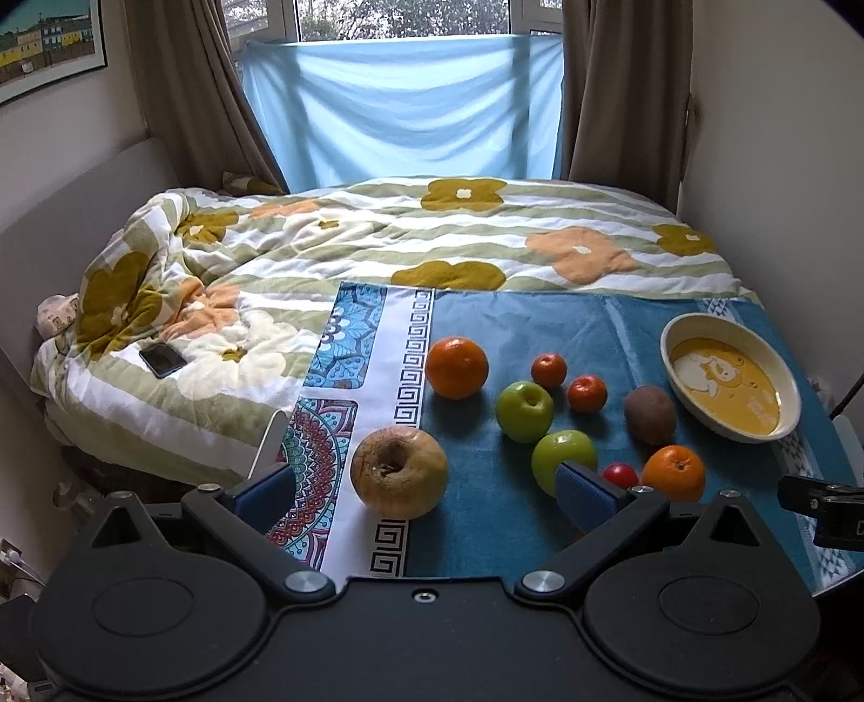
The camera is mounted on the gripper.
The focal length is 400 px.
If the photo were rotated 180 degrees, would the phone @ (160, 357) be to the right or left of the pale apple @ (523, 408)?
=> right
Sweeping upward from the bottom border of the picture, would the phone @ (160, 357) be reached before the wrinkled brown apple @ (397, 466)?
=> no
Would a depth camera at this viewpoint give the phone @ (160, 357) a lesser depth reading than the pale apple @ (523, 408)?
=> no
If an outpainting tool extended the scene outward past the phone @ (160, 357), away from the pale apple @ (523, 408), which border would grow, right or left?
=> left
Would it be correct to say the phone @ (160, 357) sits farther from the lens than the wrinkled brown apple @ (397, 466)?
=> yes
